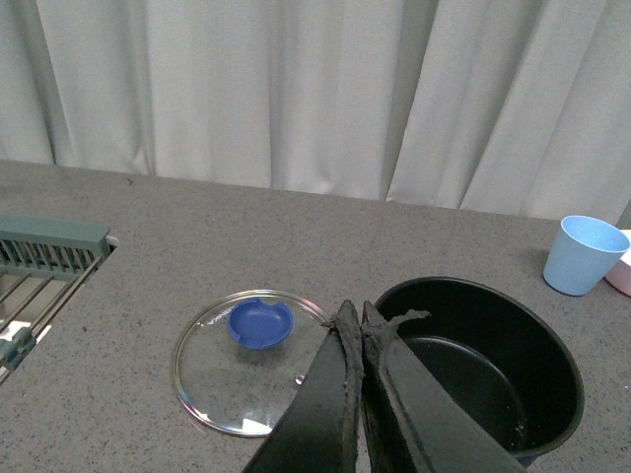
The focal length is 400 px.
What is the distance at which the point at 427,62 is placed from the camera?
0.518 m

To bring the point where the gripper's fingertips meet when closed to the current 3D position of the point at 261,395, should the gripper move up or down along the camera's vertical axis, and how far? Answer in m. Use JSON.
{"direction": "down", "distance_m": 0.122}

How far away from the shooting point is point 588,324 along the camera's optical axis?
470mm

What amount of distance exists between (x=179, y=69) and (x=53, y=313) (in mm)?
373

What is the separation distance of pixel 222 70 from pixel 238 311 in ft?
1.222

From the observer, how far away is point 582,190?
0.626m

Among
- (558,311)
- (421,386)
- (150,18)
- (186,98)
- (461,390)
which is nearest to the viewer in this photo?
(421,386)

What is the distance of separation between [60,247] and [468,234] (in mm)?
598

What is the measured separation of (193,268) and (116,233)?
143mm

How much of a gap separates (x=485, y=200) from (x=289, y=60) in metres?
0.384

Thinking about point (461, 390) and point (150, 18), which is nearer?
point (461, 390)

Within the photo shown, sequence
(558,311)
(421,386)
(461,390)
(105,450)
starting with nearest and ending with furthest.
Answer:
(421,386)
(105,450)
(461,390)
(558,311)

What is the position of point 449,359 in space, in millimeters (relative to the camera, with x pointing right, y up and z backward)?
(137, -119, -402)

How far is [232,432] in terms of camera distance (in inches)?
12.81

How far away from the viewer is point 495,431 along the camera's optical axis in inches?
13.53

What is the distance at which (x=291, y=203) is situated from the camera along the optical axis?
2.110 feet

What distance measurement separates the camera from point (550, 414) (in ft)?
1.032

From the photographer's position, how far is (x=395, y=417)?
0.068 meters

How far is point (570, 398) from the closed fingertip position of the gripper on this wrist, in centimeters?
28.9

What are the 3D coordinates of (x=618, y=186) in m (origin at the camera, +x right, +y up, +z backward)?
(0.481, 0.089, -0.618)

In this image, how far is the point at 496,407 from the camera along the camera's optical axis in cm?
36.1

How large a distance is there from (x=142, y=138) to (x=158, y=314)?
36.1 centimetres

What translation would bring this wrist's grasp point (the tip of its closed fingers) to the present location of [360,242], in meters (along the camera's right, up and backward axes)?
(0.055, 0.018, -0.466)

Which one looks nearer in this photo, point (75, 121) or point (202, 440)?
point (202, 440)

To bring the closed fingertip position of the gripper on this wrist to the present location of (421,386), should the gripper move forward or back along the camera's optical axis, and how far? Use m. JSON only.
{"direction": "back", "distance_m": 0.032}

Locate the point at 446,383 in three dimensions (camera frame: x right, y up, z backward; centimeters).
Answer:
(12.7, -13.7, -38.0)

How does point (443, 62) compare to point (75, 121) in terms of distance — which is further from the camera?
point (75, 121)
